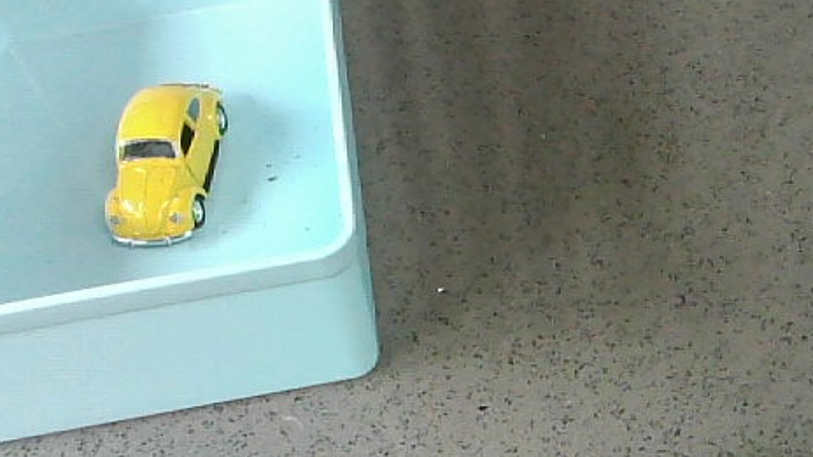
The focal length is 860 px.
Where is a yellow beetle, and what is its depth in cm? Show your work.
Pixel: (172, 123)
Opposite edges: (153, 243), (179, 84)
Span in pixels = sqrt((179 - 153)^2 + (243 - 84)^2) = 161 px
True span: about 8.9 cm
Distance = focal length * true span / span in pixels = 860 * 8.9 / 161 = 47.5 cm
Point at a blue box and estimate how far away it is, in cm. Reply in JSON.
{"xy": [58, 328], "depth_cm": 32.6}
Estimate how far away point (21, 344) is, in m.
0.331
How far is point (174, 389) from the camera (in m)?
0.383
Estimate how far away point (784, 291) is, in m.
0.409
